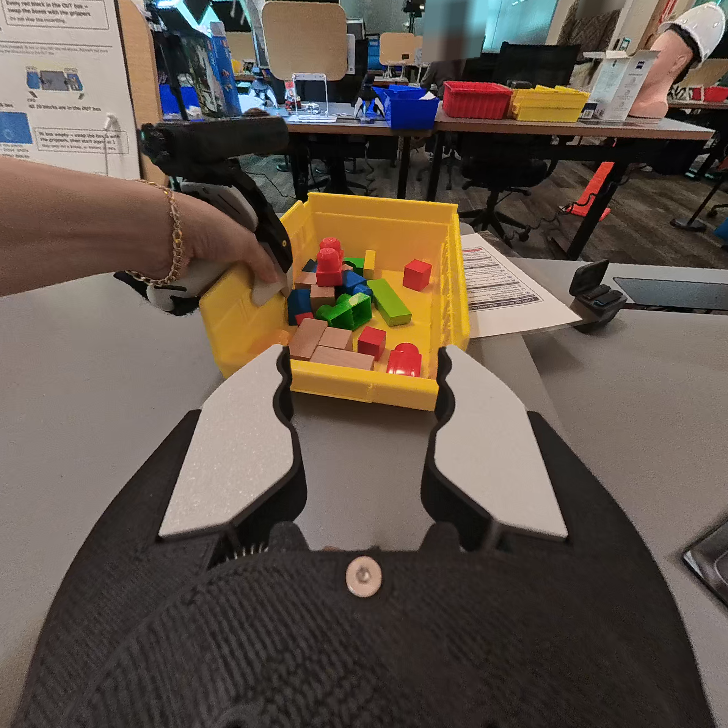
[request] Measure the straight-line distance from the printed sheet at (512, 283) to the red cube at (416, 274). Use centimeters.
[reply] 15.6 centimetres
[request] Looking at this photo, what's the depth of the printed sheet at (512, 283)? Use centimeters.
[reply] 46.6 centimetres
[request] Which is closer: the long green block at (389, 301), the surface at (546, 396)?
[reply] The surface at (546, 396)
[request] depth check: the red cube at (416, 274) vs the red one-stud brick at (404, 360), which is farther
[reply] The red cube
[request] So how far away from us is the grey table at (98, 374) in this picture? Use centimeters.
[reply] 32.0 centimetres
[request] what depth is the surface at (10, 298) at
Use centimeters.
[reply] 41.0 centimetres
